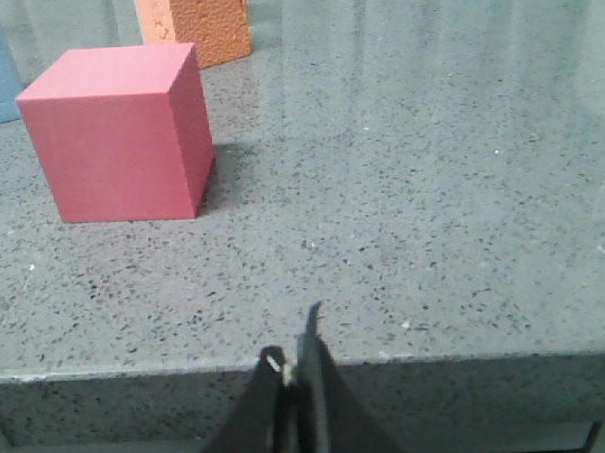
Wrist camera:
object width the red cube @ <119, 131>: 8.1 centimeters.
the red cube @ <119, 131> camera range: 22.5 centimeters.
